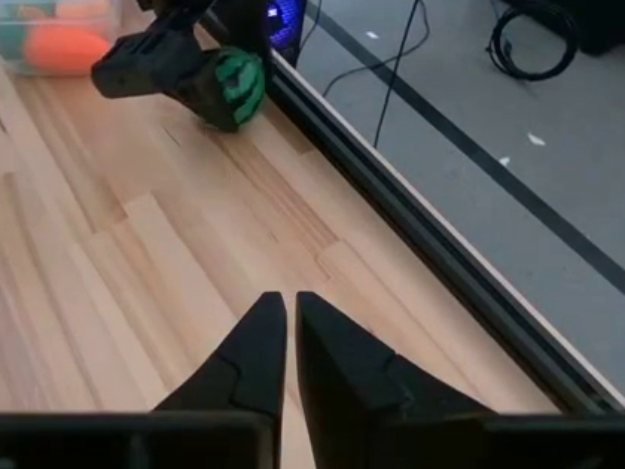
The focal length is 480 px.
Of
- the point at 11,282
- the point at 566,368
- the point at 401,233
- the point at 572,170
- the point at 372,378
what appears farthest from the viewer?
the point at 572,170

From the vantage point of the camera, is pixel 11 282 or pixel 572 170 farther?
pixel 572 170

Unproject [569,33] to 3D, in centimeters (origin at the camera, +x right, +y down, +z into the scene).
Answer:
(86.0, -68.2, 174.7)

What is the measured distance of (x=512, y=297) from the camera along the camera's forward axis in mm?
324

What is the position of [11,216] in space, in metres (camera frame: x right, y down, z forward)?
(-0.207, -0.012, 0.308)

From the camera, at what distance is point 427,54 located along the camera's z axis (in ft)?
6.204

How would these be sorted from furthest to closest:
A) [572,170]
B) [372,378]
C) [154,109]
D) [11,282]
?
[572,170] → [154,109] → [11,282] → [372,378]

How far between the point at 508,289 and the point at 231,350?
286 mm

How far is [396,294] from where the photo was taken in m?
0.329

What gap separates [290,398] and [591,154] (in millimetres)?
1744

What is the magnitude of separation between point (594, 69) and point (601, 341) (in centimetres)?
116.1

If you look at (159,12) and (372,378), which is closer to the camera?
(372,378)

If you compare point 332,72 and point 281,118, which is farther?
point 332,72

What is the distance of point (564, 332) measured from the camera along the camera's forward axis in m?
1.322

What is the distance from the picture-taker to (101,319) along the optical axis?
282mm

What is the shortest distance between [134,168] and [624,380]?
1.347 m

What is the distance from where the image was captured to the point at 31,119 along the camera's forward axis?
0.356 m

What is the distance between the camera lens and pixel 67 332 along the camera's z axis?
0.896 feet

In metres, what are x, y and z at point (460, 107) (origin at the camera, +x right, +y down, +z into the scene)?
(0.503, -0.437, 1.741)

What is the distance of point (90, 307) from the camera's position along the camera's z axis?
284mm

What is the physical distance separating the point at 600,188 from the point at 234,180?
62.79 inches

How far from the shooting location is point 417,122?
166.9 cm

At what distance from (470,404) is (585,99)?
6.904 ft
